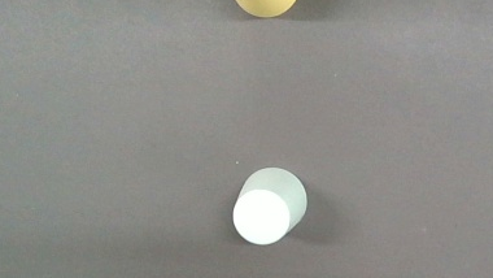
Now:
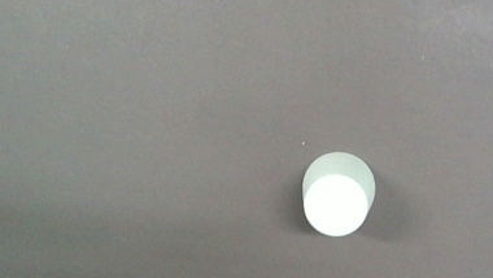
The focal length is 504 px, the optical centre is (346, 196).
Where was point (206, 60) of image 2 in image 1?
[143, 95]
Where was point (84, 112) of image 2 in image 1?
[39, 151]
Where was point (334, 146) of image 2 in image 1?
[264, 162]
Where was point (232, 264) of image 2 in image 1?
[186, 277]
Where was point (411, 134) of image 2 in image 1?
[334, 145]
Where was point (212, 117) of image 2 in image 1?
[153, 146]
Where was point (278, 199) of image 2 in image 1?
[220, 214]
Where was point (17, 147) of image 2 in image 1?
out of view
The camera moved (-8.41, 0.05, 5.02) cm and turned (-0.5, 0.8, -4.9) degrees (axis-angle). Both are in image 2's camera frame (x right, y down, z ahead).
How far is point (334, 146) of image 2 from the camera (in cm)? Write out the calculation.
Same point in image 1: (264, 162)
Lens distortion: small
Without the rotation = (264, 162) rotated by (0.5, -0.8, 4.9) degrees = (260, 150)
Parallax in x = 260 - 334 = -74 px
Pixels from centre = 260 - 346 = -86 px
Depth = (focal length * move right - pixels from centre * move ahead) / parallax = (504 * (-8.41) - (-86) * 5.02) / (-74) = (-4238.64 - (-431.72)) / (-74) = -3806.92 / (-74) = 51.4 cm
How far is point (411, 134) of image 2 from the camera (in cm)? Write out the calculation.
Same point in image 1: (334, 145)
Lens distortion: small
Without the rotation = (334, 145) rotated by (0.5, -0.8, 4.9) degrees = (332, 139)
Parallax in x = 332 - 411 = -79 px
Pixels from centre = 332 - 346 = -14 px
Depth = (focal length * move right - pixels from centre * move ahead) / parallax = (504 * (-8.41) - (-14) * 5.02) / (-79) = (-4238.64 - (-70.28)) / (-79) = -4168.36 / (-79) = 52.8 cm
